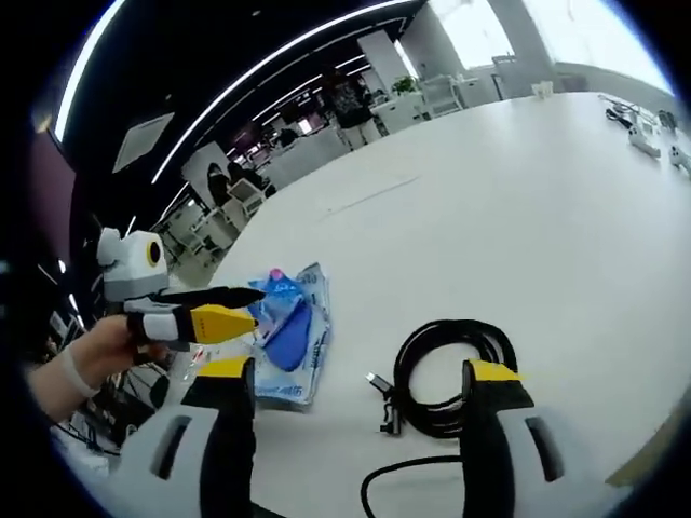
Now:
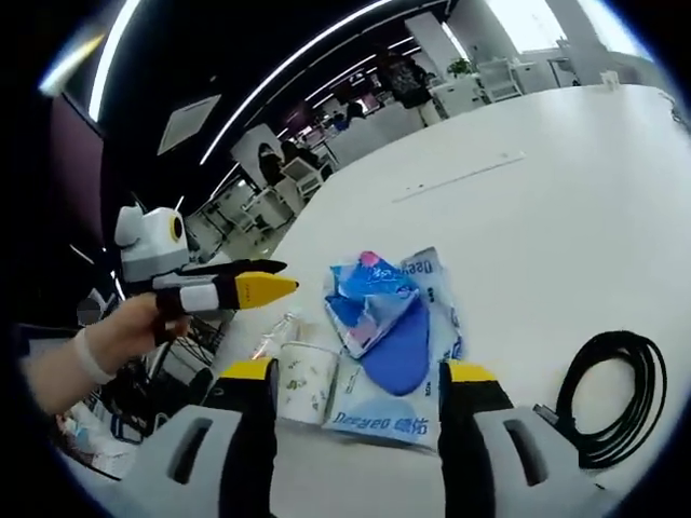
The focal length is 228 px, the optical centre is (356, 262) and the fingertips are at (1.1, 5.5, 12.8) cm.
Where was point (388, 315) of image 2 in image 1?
[281, 314]
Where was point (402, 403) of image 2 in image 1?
[288, 376]
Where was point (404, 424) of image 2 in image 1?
[287, 390]
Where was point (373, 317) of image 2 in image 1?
[269, 316]
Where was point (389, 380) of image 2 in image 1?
[280, 360]
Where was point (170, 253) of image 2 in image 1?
[145, 277]
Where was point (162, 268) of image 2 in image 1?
[137, 291]
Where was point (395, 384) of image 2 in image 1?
[284, 363]
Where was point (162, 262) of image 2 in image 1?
[137, 286]
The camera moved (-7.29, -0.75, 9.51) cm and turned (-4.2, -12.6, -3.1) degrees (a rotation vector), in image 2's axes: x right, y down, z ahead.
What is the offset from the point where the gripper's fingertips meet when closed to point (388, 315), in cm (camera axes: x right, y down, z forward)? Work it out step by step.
Match in image 1: (281, 314)
Lens distortion: too large to triangulate
Estimated depth ≈ 22.3 cm
Right of the camera = (x - centre x) × depth / focal length = (388 - 356) × 22.3 / 228 = 3.1 cm
Down from the camera = (y - centre y) × depth / focal length = (315 - 262) × 22.3 / 228 = 5.2 cm
From the fingertips = (right, down, depth) - fingertips = (3.1, 5.2, 22.3) - (1.1, 5.5, 12.8) = (2.0, -0.3, 9.5) cm
Would closing now pinch that exact spot? no
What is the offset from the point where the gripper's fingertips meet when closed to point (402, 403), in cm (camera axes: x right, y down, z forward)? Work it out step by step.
Match in image 1: (288, 376)
Lens distortion: too large to triangulate
Estimated depth ≈ 17.0 cm
Right of the camera ≈ 4.0 cm
Down from the camera ≈ 12.4 cm
From the fingertips = (right, down, depth) - fingertips = (4.0, 12.4, 17.0) - (1.1, 5.5, 12.8) = (2.9, 6.9, 4.2) cm
Would closing now pinch that exact spot? no
